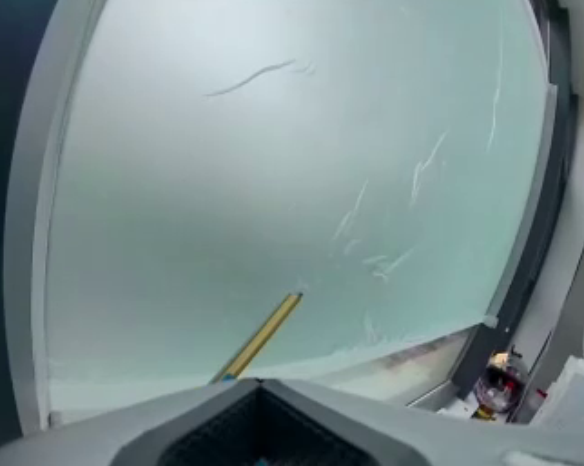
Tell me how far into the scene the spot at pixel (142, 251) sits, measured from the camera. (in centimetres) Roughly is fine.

Approximately 23 centimetres.

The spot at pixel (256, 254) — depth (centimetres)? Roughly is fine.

Approximately 30 centimetres.

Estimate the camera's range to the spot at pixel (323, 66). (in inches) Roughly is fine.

Approximately 11 inches.

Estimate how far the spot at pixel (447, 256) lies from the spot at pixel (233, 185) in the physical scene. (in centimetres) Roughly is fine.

Approximately 58 centimetres.

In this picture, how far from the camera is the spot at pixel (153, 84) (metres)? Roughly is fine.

Approximately 0.19 metres.

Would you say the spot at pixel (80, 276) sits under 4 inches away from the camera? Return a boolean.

False

